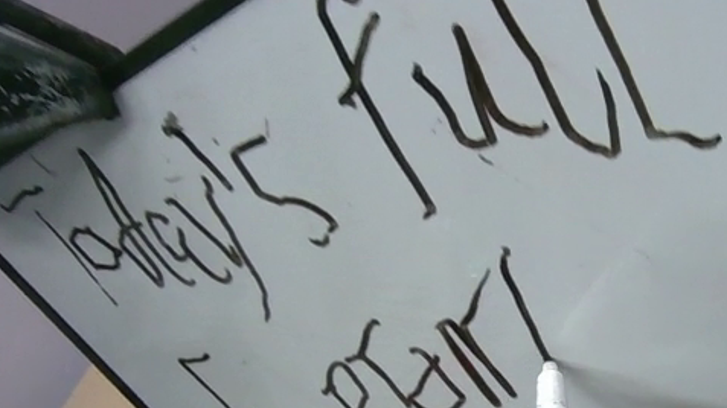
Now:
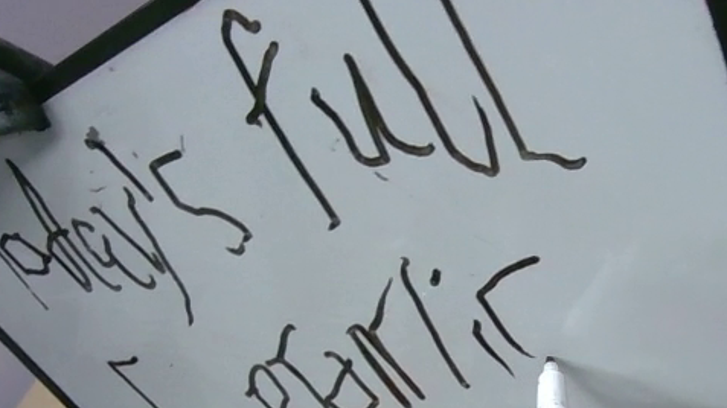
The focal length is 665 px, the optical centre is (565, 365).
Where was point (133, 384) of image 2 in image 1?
[203, 382]
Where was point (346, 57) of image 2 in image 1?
[455, 28]
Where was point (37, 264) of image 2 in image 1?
[107, 258]
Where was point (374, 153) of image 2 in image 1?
[479, 134]
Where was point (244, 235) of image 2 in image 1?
[330, 225]
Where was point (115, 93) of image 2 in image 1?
[193, 77]
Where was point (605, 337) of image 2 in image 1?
[726, 325]
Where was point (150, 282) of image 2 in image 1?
[225, 276]
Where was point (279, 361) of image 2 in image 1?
[360, 358]
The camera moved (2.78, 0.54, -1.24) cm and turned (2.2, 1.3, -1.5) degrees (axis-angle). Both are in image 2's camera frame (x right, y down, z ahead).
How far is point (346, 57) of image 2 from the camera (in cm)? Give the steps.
Match in image 1: (455, 28)
Lens distortion: small
Without the rotation = (455, 28) rotated by (-2.2, -1.3, 1.5) degrees = (450, 55)
Shift in x = 450 − 346 = 104 px
Pixels from centre = 450 − 565 = -115 px
Depth = (focal length × move right − pixels from centre × move ahead) ÷ shift = (665 × 2.78 − (-115) × (-1.24)) ÷ 104 = (1848.7 − 142.6) ÷ 104 = 1706.1 ÷ 104 = 16.4 cm
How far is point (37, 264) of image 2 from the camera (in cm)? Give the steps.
Match in image 1: (107, 258)
Lens distortion: too large to triangulate
Depth ≈ 23.6 cm
